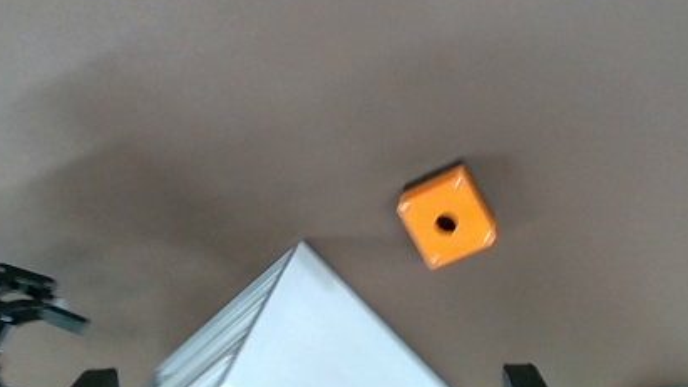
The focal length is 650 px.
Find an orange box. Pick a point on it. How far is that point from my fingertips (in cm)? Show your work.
Where the fingertips would meet: at (312, 377), depth ~ 16.4 cm
Orange box: at (442, 210), depth ~ 64.8 cm
Ahead = object depth - fingertip depth = 64.8 - 16.4 = 48.4 cm
Right of the fingertips ~ 9.8 cm
Down from the fingertips ~ 0.9 cm
Total distance = sqrt(ahead**2 + right**2 + down**2) = sqrt(48.4**2 + 9.8**2 + 0.9**2) = 49.4 cm
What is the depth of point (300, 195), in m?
0.741
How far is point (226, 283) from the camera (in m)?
0.795
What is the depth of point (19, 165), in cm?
80.2
